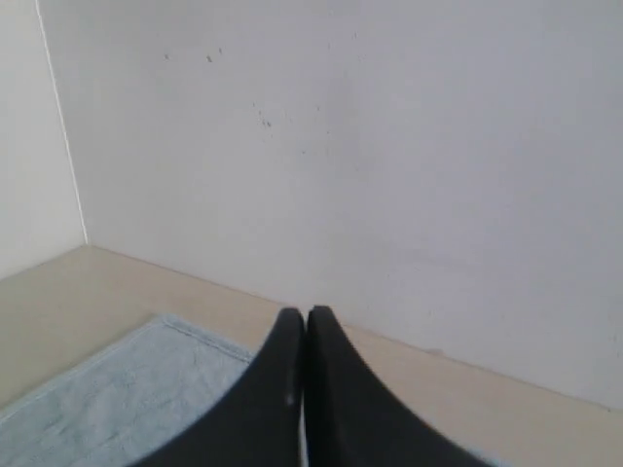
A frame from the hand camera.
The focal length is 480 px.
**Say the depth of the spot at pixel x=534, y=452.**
20.8 inches

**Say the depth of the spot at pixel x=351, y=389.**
3.1 inches

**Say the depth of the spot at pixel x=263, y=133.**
28.8 inches

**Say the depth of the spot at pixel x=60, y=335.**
29.4 inches

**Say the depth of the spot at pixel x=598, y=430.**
22.0 inches

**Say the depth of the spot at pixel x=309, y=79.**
26.0 inches

